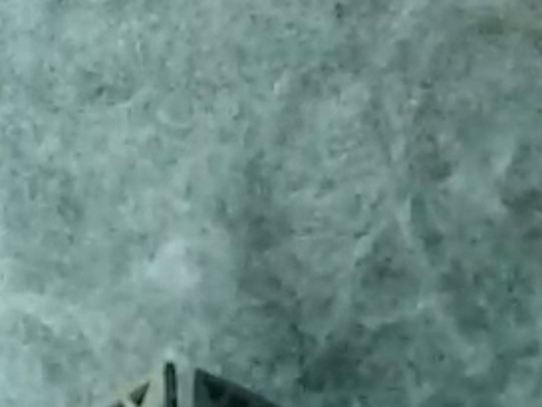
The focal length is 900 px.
Find the depth of pixel (441,342).

Roughly 0.136 m from the viewpoint.

Give me the range from the camera to the felt at (135,74).

I'd estimate 0.157 m.

Distance of pixel (374,382) from the lens?

Pixel (374,382) sits about 0.134 m away.

How far does the felt at (135,74) sit from pixel (137,330)?

0.044 m or so.

Need depth of pixel (453,384) from the camera.

The camera is 0.135 m from pixel (453,384).

At what distance from the camera does pixel (433,278) appear?

Close to 0.139 m.

